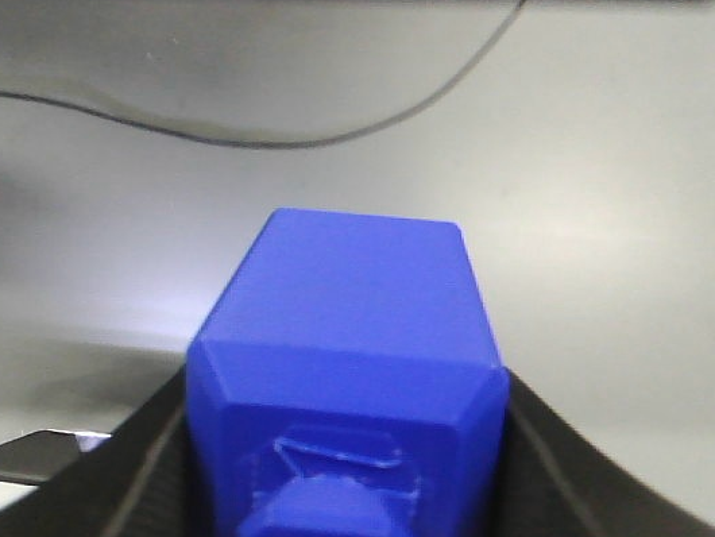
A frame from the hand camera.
Is the spot at pixel (14, 213) more distant from the camera than 0.5 m?

yes

How far is the spot at pixel (320, 414) located from the spot at pixel (381, 512)?

0.016 m

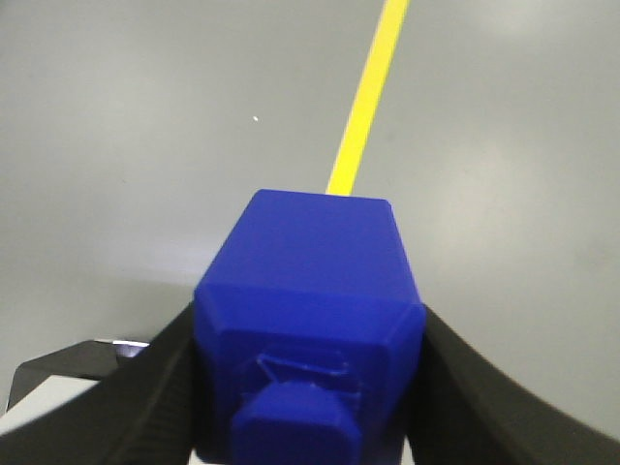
Is the spot at pixel (362, 153) more distant from the camera than 1.7 m?

no

How far is the spot at pixel (600, 354) located from the spot at pixel (340, 205)?

1.199 m

